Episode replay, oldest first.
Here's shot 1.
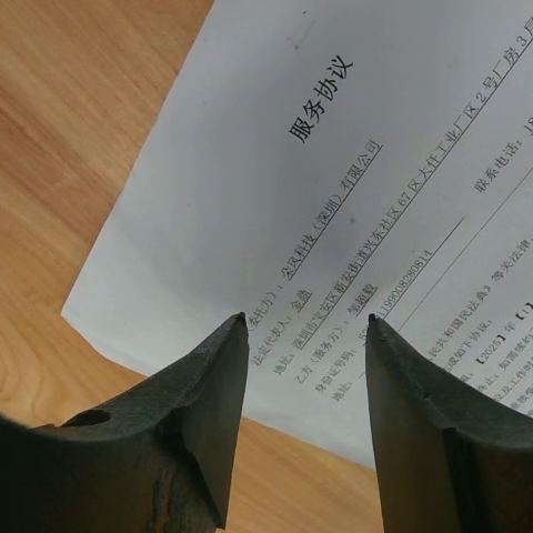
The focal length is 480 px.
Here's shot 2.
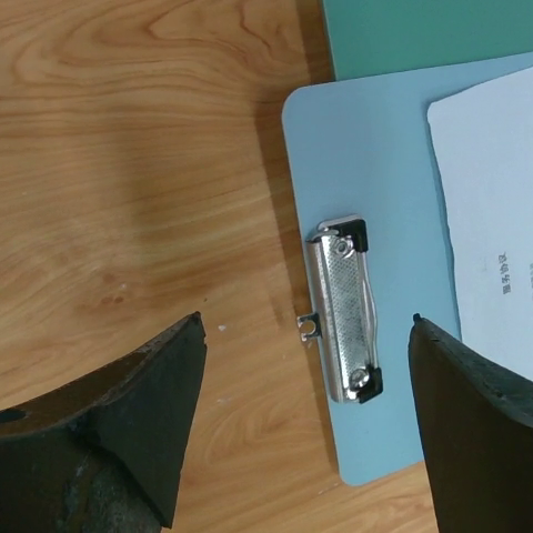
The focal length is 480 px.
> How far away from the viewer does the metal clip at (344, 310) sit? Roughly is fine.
9 inches
